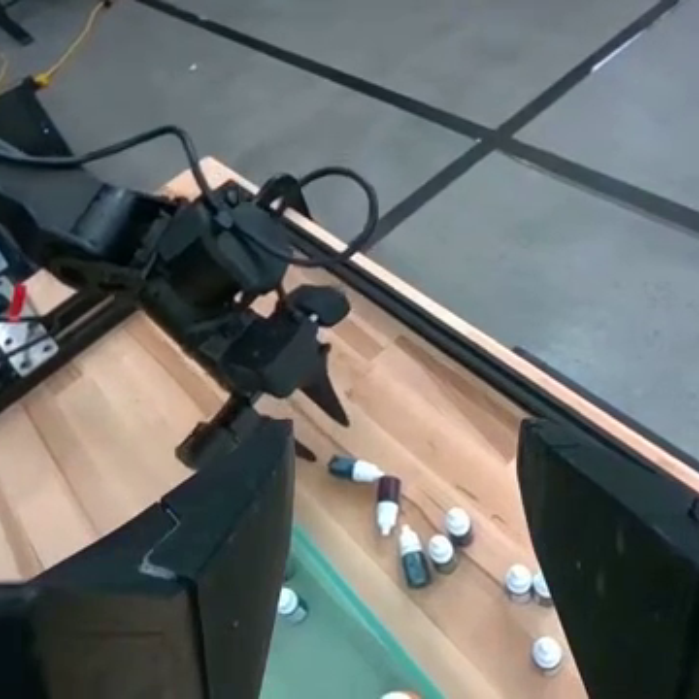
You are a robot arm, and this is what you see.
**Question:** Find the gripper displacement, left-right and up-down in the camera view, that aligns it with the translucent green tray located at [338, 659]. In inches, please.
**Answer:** left by 1.0, down by 13.0

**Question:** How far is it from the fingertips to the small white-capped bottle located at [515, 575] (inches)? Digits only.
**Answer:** 14.8

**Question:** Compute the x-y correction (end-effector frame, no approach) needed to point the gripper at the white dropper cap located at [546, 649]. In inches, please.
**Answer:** right by 4.6, down by 11.5

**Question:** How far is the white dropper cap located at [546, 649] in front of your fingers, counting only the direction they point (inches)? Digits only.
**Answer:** 9.2

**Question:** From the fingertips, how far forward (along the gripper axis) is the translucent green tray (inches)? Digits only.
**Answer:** 10.3

